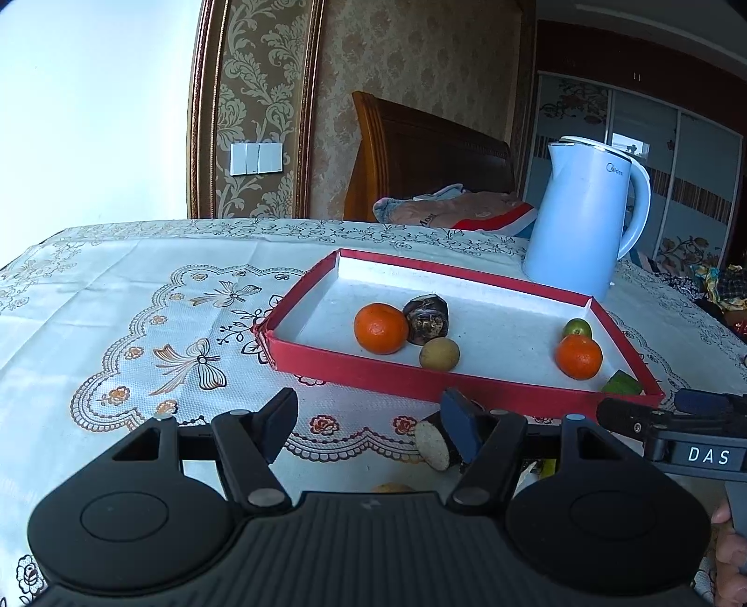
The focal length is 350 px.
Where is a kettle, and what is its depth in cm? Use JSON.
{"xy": [577, 245], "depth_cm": 42.9}
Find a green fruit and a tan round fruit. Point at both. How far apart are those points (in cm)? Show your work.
Green fruit: pixel (577, 327), depth: about 29.7 cm
Tan round fruit: pixel (439, 355), depth: about 25.4 cm
Offset in the image plane: about 15.1 cm
Depth offset = 29.7 - 25.4 = 4.3 cm
Straight-line distance = sqrt(offset in the image plane^2 + depth offset^2) = sqrt(15.1^2 + 4.3^2) = 15.7 cm
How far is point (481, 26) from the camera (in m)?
1.616
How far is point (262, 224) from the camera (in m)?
0.598
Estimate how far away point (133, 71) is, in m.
0.545
